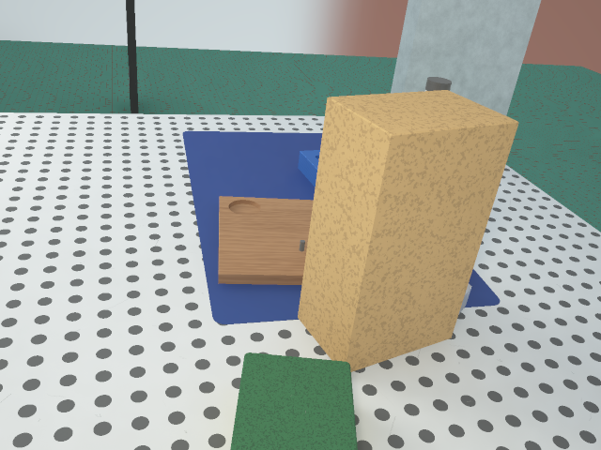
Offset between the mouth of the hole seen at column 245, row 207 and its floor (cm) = 0.5
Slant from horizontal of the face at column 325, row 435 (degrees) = 0
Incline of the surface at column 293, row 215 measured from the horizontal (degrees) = 0
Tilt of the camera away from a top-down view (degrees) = 61
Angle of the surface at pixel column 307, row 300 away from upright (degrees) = 0
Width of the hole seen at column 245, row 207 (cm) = 3.3
